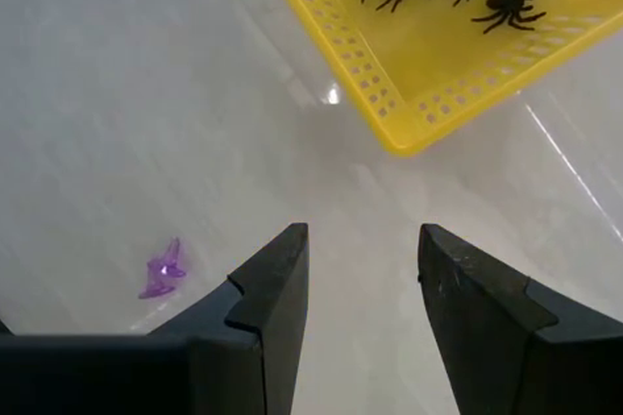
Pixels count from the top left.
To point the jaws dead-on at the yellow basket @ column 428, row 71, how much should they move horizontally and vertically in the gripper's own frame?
3.6 centimeters to the right / 3.0 centimeters up
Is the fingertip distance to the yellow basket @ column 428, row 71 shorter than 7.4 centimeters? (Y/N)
N
